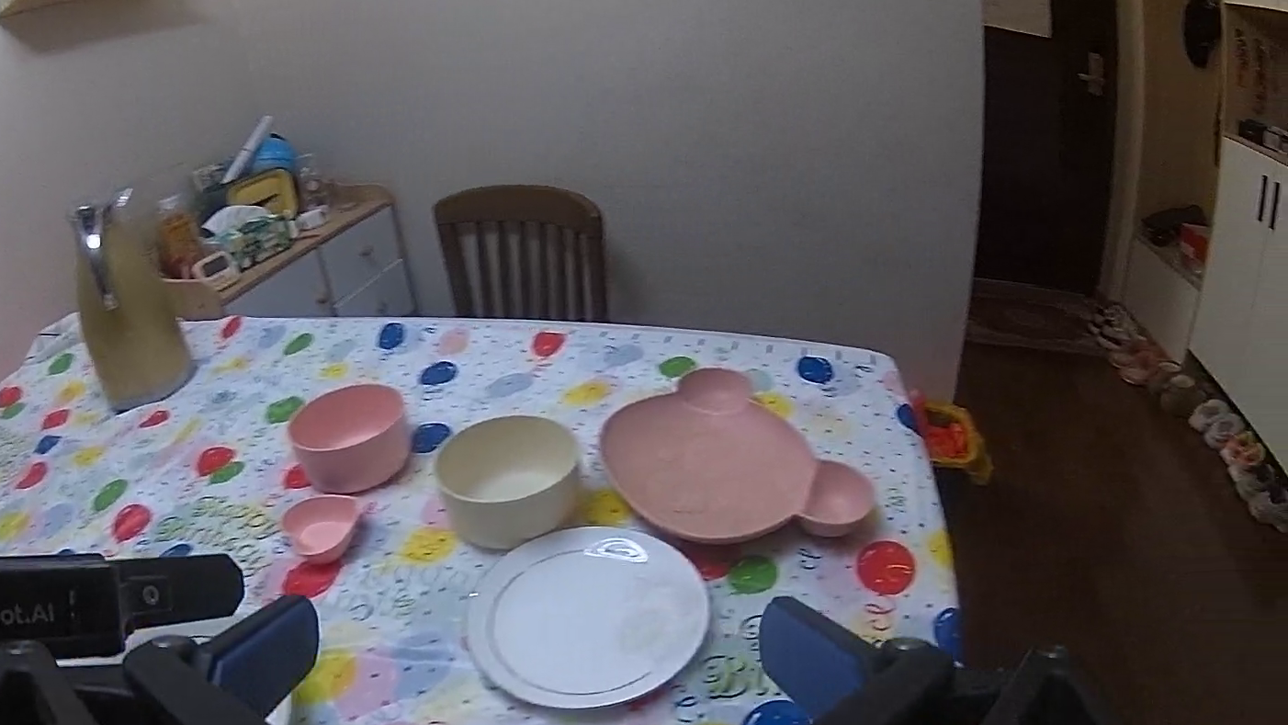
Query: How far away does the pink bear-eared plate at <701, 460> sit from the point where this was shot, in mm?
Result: 559 millimeters
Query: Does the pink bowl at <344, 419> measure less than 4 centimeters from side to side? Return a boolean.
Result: false
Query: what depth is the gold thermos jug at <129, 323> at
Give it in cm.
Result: 76.0 centimeters
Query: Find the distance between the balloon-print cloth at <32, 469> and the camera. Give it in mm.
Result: 688 millimeters
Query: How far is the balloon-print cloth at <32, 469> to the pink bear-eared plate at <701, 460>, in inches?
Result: 30.9 inches
